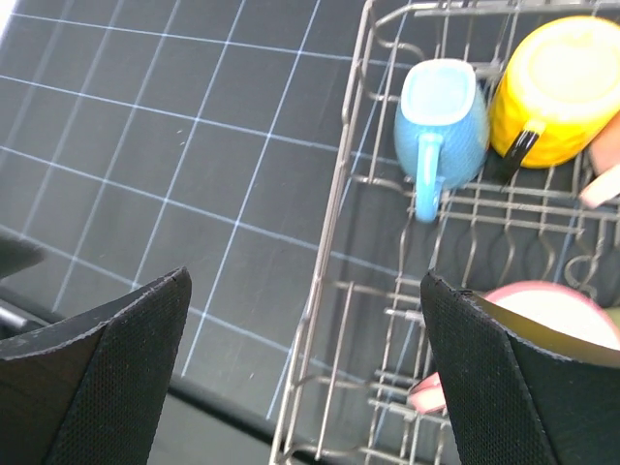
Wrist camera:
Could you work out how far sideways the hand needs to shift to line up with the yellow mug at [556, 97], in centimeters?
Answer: right 17.1
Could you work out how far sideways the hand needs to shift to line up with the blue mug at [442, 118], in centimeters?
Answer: right 9.3
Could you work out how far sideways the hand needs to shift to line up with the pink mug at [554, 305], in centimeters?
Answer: right 14.2
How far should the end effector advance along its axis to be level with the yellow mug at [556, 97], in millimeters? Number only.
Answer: 156
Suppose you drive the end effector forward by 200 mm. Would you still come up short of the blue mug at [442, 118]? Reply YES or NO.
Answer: NO
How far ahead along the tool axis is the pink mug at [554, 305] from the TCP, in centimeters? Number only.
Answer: 2.4
